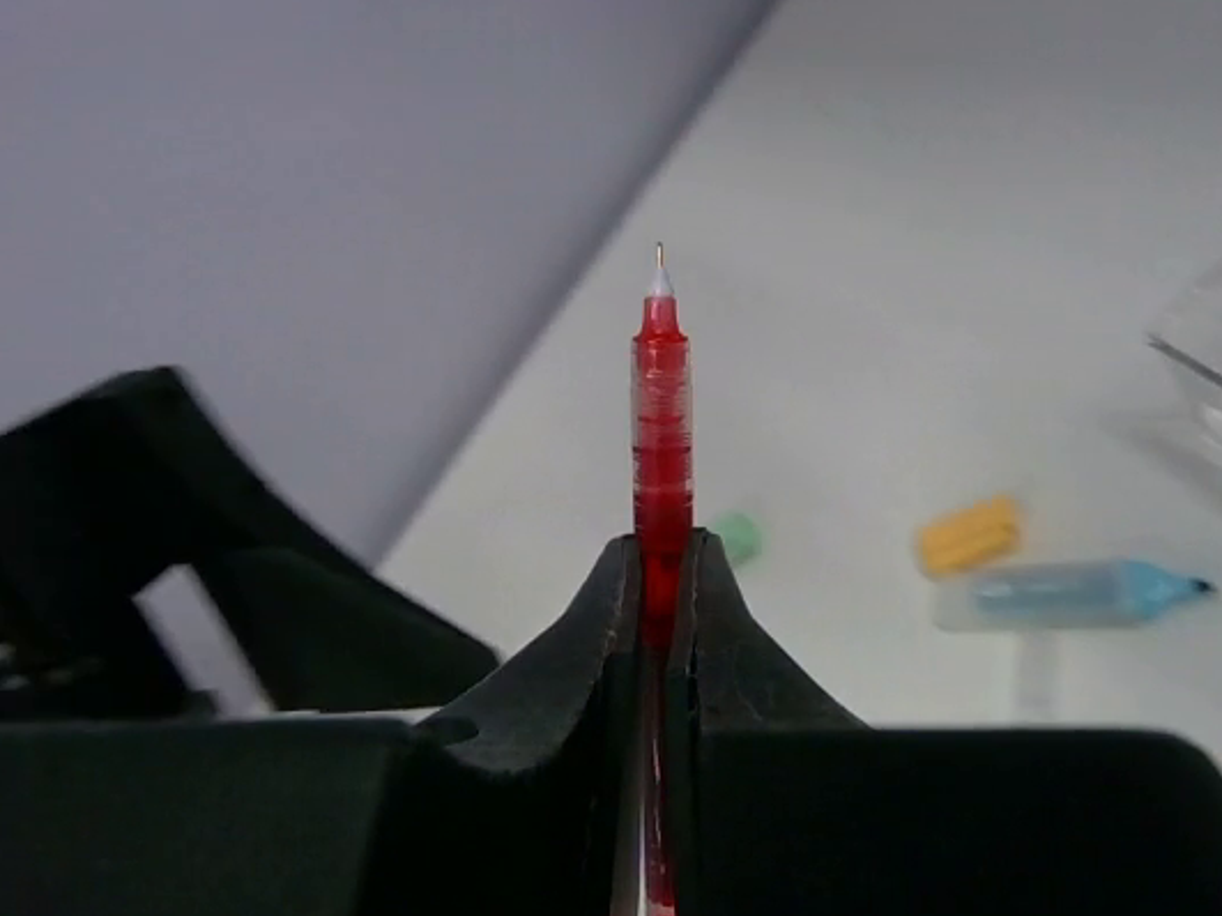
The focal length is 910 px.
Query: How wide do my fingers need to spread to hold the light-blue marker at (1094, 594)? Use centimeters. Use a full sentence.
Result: To fit around the light-blue marker at (1094, 594), the fingers should spread 2.4 cm.
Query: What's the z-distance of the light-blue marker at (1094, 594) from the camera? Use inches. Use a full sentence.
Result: From the lens, the light-blue marker at (1094, 594) is about 13.4 in away.
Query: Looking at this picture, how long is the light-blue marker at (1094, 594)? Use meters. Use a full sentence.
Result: Lengthwise, the light-blue marker at (1094, 594) comes in at around 0.085 m.
